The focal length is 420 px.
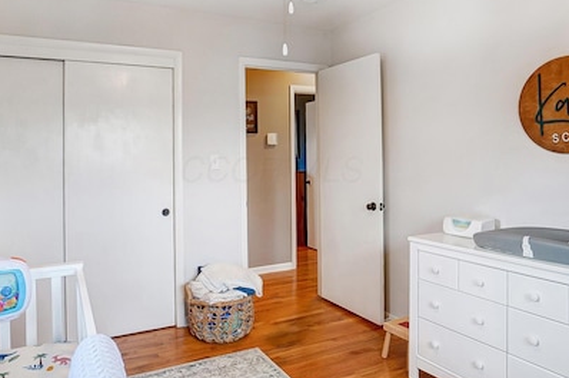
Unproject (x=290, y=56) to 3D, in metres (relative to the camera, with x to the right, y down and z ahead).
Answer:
(0.05, -1.13, 3.57)

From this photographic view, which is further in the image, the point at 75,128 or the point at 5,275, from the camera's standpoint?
the point at 75,128

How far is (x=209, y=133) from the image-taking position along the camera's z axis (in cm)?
325

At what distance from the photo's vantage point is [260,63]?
3.44 meters

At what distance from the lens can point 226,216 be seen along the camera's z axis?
3.37m

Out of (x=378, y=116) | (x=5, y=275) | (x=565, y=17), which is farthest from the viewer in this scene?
(x=378, y=116)

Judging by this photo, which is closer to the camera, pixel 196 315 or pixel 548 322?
pixel 548 322

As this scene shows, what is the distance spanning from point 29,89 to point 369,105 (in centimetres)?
231

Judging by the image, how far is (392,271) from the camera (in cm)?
318

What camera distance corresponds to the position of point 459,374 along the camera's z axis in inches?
86.8

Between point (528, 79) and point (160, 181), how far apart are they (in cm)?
241

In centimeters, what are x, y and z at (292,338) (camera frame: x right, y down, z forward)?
(5, 102, 297)

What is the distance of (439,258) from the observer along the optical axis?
2280 millimetres

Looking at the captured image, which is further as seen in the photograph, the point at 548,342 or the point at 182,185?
the point at 182,185

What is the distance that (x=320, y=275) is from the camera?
3763mm

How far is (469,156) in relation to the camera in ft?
8.41

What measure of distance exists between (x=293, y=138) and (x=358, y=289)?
2.04 meters

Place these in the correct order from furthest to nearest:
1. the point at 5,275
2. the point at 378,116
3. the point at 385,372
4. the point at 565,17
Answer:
the point at 378,116, the point at 385,372, the point at 565,17, the point at 5,275

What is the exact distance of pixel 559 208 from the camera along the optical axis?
214 cm

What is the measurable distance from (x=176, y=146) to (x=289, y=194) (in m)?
1.90

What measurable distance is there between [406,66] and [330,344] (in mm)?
1958

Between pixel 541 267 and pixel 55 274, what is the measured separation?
2.10 metres

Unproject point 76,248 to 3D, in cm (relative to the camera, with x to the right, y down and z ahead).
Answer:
(-141, 40, 285)
